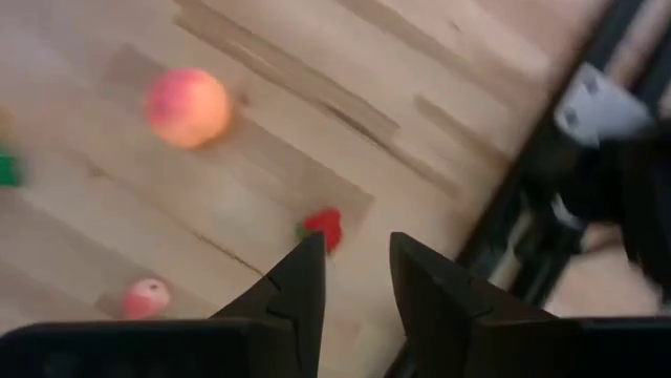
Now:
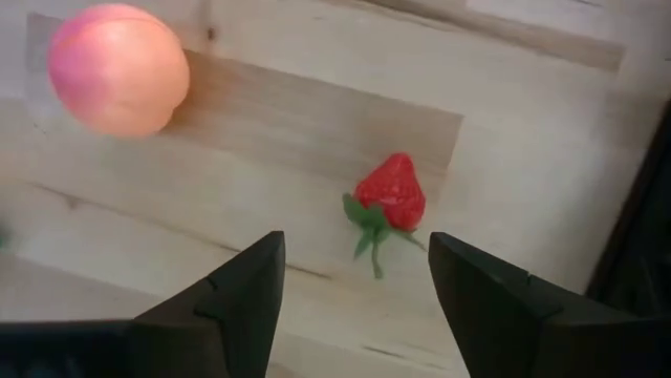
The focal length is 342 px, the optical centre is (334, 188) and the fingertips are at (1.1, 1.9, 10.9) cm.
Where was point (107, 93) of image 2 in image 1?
[184, 119]
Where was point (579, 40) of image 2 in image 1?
[439, 175]
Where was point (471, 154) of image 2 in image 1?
[376, 220]
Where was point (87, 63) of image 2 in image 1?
[180, 100]
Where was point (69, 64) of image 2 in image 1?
[172, 98]
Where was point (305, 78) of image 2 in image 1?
[291, 146]
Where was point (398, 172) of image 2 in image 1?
[330, 218]
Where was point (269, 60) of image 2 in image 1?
[275, 128]
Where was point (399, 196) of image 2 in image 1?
[327, 232]
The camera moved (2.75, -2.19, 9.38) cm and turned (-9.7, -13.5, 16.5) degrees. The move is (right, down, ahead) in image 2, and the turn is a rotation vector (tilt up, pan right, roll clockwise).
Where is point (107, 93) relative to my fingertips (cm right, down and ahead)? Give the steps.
In image 1: (184, 119)
Lens distortion: small
Corrected for the turn = (184, 119) rotated by (9.7, 13.5, -16.5) degrees = (247, 98)
Disparity in x = 247 - 107 = 140 px
Pixels from centre = 247 - 334 = -87 px
Depth = (focal length * move right - pixels from centre * move ahead) / disparity = (342 * 2.75 - (-87) * 9.38) / 140 = (940.5 - (-816.06)) / 140 = 1756.56 / 140 = 12.5 cm
Right of the camera = (x - centre x) * depth / focal length = (107 - 334) * 12.5 / 342 = -8.3 cm
Down from the camera = (y - centre y) * depth / focal length = (93 - 188) * 12.5 / 342 = -3.5 cm
From the fingertips = (right, down, depth) - fingertips = (-8.3, -3.5, 12.5) - (1.1, 1.9, 10.9) = (-9.4, -5.4, 1.6) cm
Would the fingertips close on that exact spot? no
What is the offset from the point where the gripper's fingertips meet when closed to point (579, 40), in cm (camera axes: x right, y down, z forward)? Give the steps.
In image 1: (439, 175)
Lens distortion: small
Corrected for the turn = (439, 175) rotated by (9.7, 13.5, -16.5) degrees = (521, 65)
Disparity in x = 521 - 579 = -58 px
Pixels from centre = 521 - 334 = 187 px
Depth = (focal length * move right - pixels from centre * move ahead) / disparity = (342 * 2.75 - 187 * 9.38) / (-58) = (940.5 - 1754.06) / (-58) = -813.56 / (-58) = 14.0 cm
Right of the camera ~ 10.2 cm
Down from the camera ~ -6.1 cm
From the fingertips = (right, down, depth) - fingertips = (10.2, -6.1, 14.0) - (1.1, 1.9, 10.9) = (9.1, -8.0, 3.1) cm
Would the fingertips close on that exact spot? no
